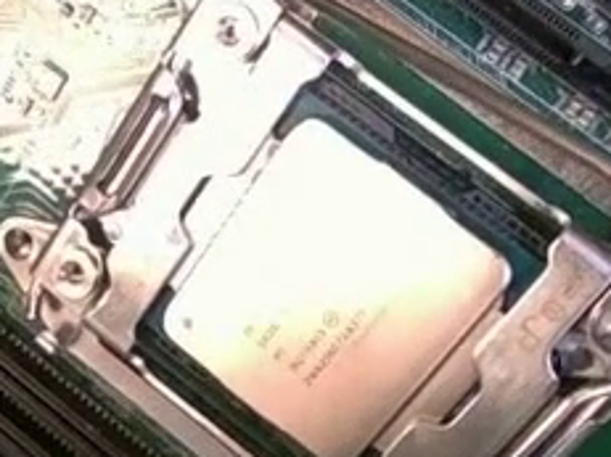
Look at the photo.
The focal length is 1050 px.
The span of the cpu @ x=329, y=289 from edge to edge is 3.8 centimetres.
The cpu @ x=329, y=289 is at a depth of 15.5 centimetres.
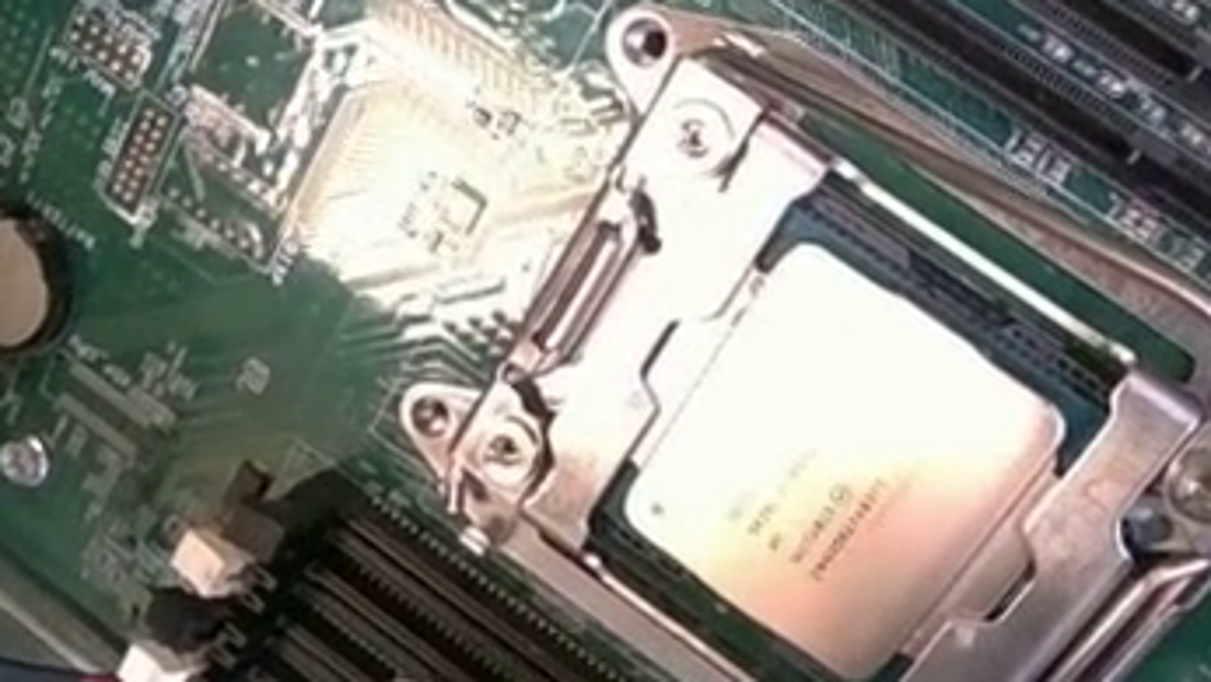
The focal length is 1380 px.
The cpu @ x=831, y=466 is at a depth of 16.2 centimetres.
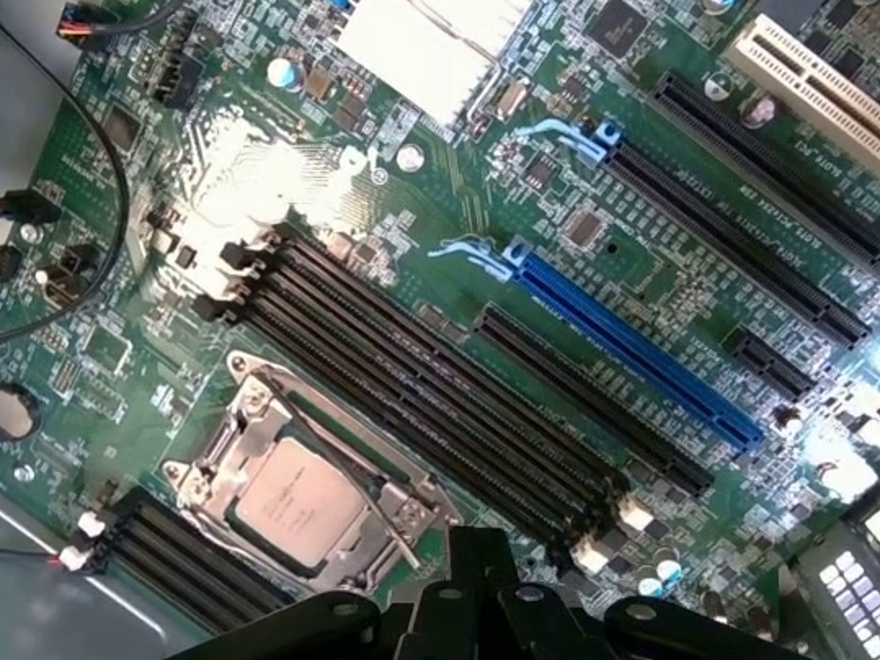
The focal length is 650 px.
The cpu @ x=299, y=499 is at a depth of 23.2 centimetres.
